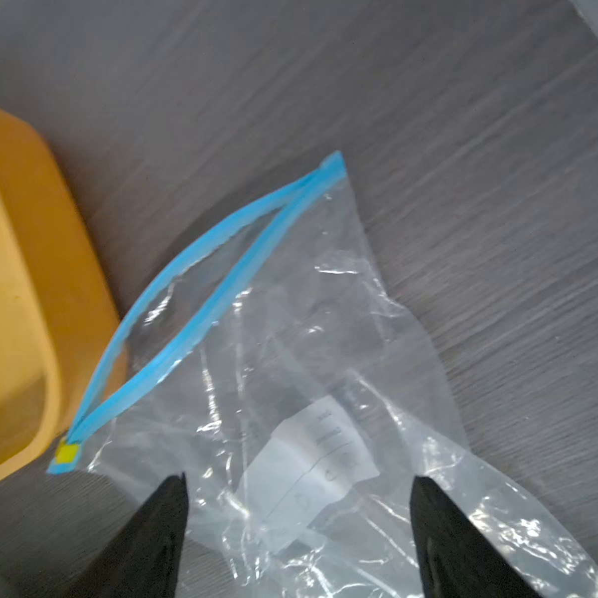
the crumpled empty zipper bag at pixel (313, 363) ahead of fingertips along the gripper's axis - 10.6 centimeters
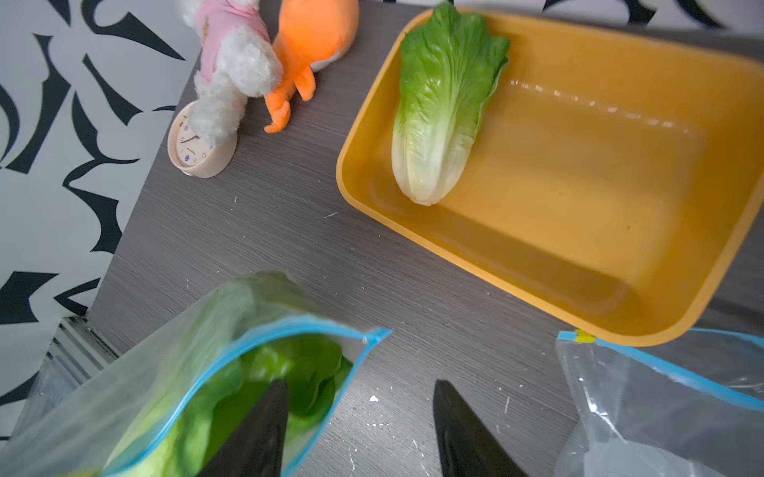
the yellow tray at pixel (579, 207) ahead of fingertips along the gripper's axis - 21.7 centimeters
